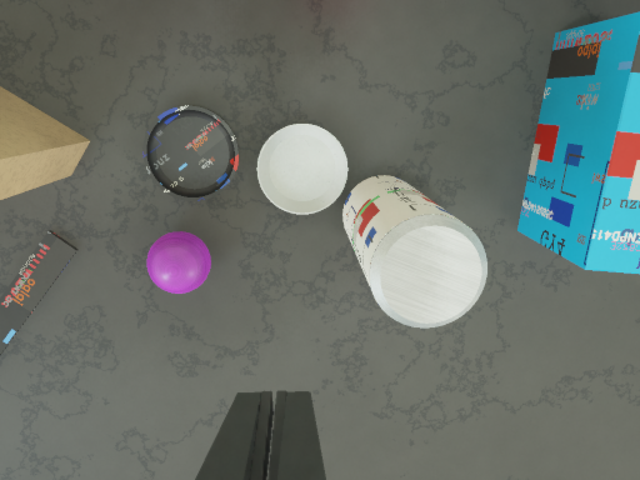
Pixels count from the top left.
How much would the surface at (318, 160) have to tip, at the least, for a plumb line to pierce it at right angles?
0°
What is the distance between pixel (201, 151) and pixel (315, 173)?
7 centimeters
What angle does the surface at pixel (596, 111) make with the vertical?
0°
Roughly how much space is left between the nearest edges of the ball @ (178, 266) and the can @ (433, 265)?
9 centimeters
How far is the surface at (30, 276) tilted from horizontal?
0°
